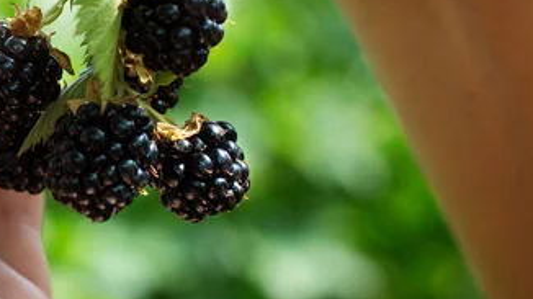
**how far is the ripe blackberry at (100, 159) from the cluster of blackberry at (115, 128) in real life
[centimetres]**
0.7cm.

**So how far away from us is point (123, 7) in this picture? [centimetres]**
36.1cm.

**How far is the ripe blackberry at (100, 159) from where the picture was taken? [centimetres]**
36.3cm.

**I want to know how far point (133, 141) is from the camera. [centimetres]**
36.8cm.

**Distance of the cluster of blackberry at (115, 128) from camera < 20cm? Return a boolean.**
False

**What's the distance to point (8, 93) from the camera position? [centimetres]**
37.8cm.

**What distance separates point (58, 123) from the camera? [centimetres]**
37.7cm.

